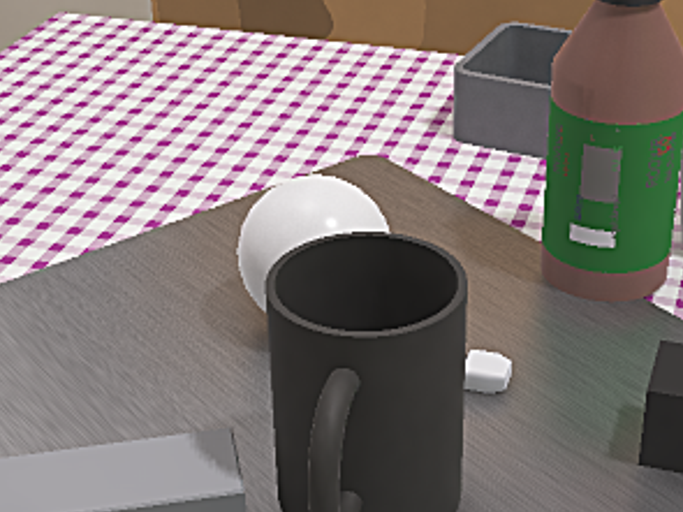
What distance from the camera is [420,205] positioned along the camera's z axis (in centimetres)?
69.4

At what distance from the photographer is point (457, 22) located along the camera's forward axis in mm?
1038

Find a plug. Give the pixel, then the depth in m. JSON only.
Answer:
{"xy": [487, 371], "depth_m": 0.548}

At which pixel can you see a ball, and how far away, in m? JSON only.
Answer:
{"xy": [299, 221], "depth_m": 0.558}

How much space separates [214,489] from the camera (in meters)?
0.464

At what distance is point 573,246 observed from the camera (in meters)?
0.604

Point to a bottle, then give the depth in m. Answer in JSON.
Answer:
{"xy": [617, 137], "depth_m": 0.570}

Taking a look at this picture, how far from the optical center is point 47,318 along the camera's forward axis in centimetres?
61.0

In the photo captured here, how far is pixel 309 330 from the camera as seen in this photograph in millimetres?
433

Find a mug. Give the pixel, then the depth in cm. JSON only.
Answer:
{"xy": [376, 383], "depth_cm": 43.7}

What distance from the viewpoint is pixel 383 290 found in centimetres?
49.5

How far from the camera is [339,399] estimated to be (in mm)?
420

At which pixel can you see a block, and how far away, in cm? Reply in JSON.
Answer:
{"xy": [82, 510], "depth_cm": 45.6}
